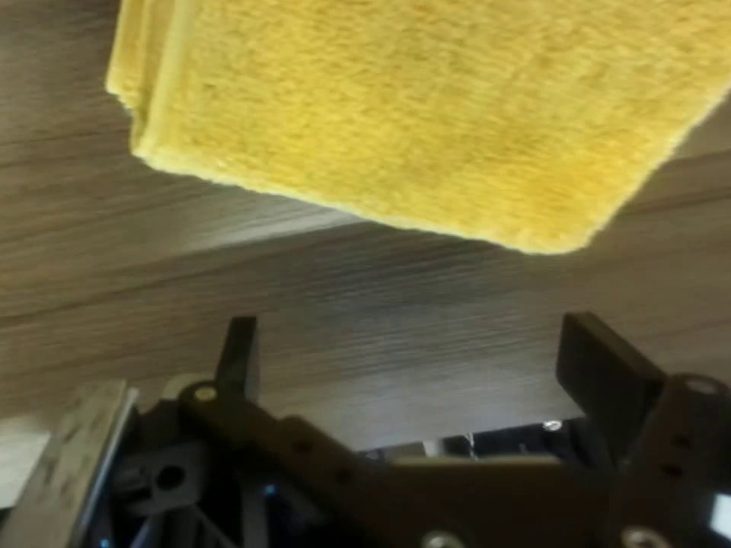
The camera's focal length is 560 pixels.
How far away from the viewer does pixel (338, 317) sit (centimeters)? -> Roughly 24.4 cm.
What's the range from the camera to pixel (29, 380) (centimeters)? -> The camera is 25.1 cm from pixel (29, 380).
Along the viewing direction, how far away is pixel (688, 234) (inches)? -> Approximately 9.2 in.
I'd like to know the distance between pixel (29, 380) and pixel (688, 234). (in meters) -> That's roughly 0.294 m.
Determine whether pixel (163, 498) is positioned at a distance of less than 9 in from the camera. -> yes
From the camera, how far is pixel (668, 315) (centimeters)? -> That's 26.5 cm.
